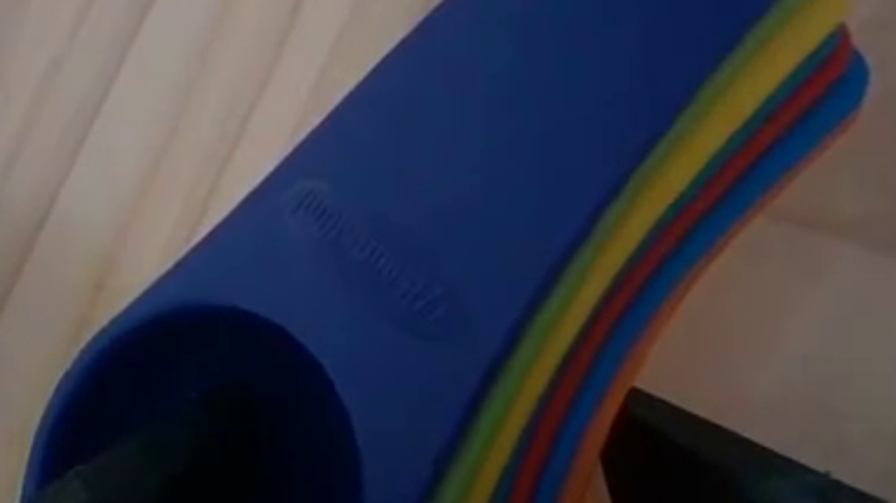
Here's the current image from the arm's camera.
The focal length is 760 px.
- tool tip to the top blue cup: 3.0 centimeters
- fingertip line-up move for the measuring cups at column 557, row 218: 0.9 centimeters to the right / 3.6 centimeters up
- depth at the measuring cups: 7.9 centimeters
